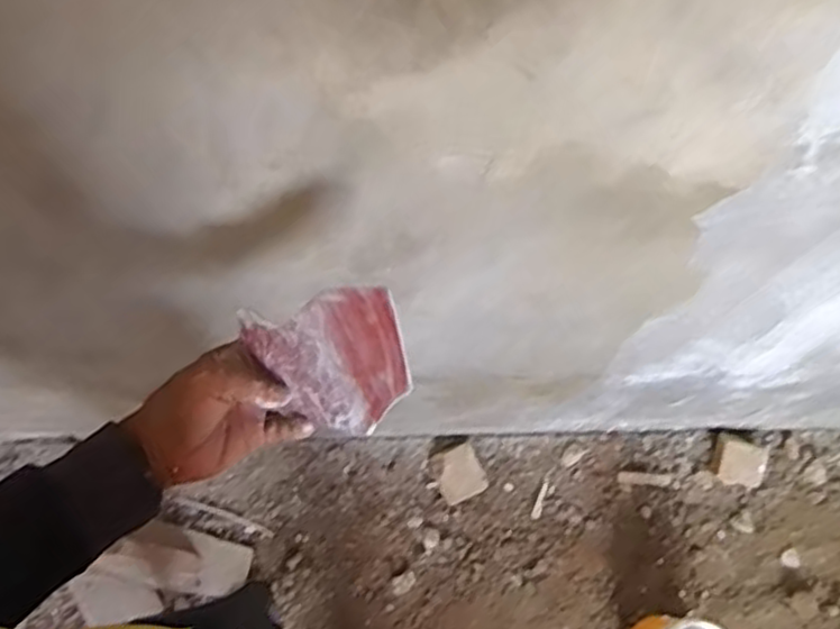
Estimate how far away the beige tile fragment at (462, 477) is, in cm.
150.8
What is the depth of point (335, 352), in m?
0.55
